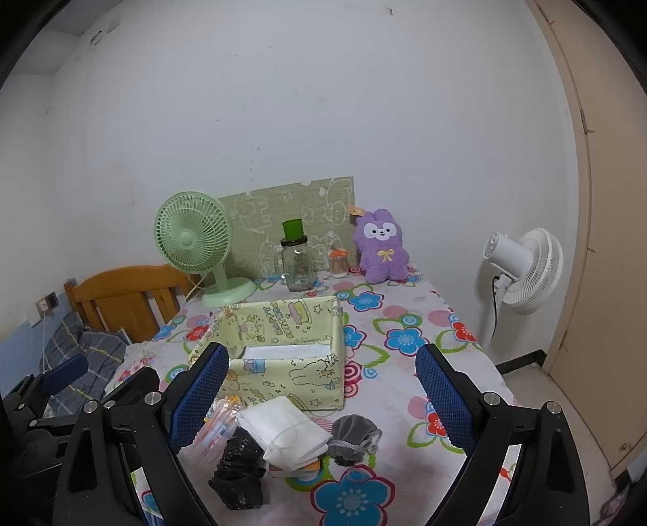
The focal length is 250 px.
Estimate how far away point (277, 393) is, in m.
0.290
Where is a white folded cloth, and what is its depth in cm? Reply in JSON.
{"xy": [283, 429], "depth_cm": 21.6}
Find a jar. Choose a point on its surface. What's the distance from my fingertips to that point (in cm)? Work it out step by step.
Where the fingertips would meet: pixel (323, 346), depth ≈ 12.9 cm
Jar: pixel (297, 263), depth ≈ 65.7 cm
Forward = object depth - fingertip depth = 65.7 - 12.9 = 52.8 cm
Right of the fingertips ≈ -6.3 cm
Down from the fingertips ≈ -7.3 cm
Total distance = √(forward² + right² + down²) = √(52.8² + (-6.3)² + (-7.3)²) = 53.7 cm
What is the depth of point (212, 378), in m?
0.092
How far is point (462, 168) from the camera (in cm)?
67.2
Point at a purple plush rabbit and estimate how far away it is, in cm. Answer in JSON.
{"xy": [380, 253], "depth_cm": 64.3}
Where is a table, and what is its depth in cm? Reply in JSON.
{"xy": [437, 324], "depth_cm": 44.3}
